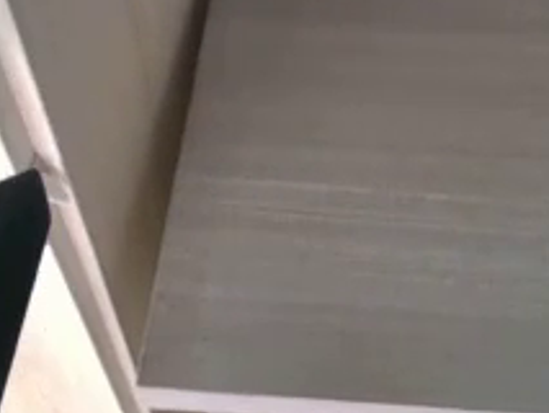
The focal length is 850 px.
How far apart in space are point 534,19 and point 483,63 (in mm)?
57

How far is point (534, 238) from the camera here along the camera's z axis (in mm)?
467

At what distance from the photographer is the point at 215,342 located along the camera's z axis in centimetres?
43.1

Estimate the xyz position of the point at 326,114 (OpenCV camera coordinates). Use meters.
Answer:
(0.029, -0.054, 0.518)

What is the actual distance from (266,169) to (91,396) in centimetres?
18.2

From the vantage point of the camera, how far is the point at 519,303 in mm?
443

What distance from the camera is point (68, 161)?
375 mm

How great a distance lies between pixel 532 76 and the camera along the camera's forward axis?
53.8 cm

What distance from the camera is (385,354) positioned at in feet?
1.400

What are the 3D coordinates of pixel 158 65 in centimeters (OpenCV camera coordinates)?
(-6.9, -8.2, 50.8)

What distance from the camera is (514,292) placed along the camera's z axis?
0.447 m

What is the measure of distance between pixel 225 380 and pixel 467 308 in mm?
130

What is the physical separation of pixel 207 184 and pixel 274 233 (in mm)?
50

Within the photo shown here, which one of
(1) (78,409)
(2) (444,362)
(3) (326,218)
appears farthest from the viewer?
(1) (78,409)

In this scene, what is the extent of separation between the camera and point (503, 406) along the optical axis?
41.0 centimetres

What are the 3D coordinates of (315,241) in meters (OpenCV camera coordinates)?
(0.021, 0.019, 0.466)

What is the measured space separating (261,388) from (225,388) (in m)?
0.018

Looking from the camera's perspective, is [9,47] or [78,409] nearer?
[9,47]

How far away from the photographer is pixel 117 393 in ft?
1.733

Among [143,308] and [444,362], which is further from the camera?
[143,308]

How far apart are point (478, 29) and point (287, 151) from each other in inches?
6.34

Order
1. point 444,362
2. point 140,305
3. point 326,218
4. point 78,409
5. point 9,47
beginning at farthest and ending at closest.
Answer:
point 78,409, point 140,305, point 326,218, point 444,362, point 9,47

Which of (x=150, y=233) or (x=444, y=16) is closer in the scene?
(x=150, y=233)
